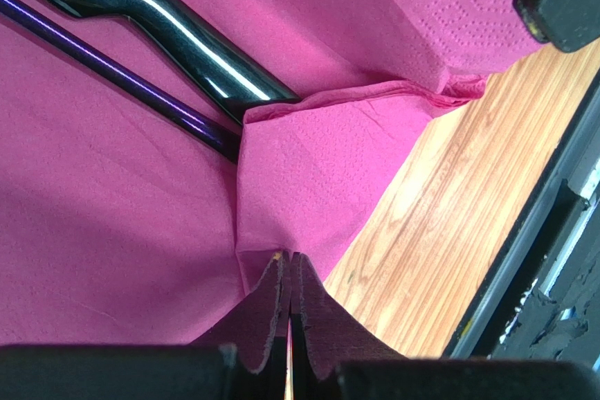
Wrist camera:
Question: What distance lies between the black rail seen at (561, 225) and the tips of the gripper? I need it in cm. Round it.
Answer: approx 17 centimetres

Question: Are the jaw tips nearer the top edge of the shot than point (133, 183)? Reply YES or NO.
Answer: NO.

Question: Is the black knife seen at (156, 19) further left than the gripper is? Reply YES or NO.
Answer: YES

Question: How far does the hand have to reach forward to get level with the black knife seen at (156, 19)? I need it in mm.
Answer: 24 millimetres ahead.

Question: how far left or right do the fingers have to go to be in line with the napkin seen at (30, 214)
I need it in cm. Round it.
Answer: About 7 centimetres to the left, I think.

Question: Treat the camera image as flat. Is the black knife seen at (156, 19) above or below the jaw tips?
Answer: In the camera image, the black knife seen at (156, 19) is above the jaw tips.

